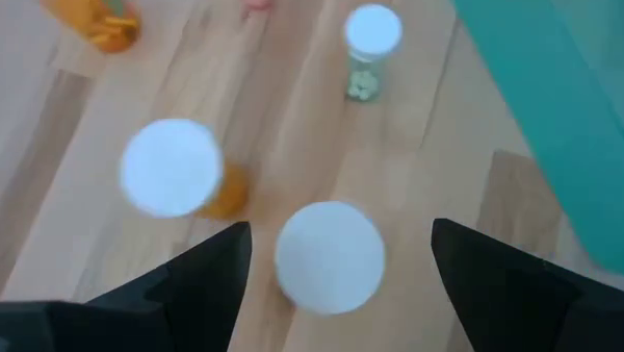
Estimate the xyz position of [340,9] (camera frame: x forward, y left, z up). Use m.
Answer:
(0.233, -0.020, 0.115)

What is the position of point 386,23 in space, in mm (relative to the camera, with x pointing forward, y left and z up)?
(161, -36, 73)

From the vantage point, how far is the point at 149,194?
0.475ft

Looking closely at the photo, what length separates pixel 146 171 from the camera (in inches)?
5.78

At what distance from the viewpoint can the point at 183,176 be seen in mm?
146

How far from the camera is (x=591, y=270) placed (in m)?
0.197

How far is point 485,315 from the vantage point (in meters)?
0.079

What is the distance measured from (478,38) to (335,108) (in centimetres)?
10.4

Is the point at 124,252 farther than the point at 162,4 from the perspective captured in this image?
No

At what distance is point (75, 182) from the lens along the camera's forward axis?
0.219 m

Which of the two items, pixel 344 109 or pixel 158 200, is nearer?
pixel 158 200

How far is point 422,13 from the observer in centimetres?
23.0

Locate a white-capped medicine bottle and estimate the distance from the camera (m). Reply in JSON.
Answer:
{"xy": [330, 255], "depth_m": 0.136}

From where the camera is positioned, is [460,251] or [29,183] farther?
[29,183]

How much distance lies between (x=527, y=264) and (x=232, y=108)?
192 mm

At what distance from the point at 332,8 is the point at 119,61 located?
15.4 cm

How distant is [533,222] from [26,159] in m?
0.329

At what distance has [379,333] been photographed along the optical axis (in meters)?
0.197
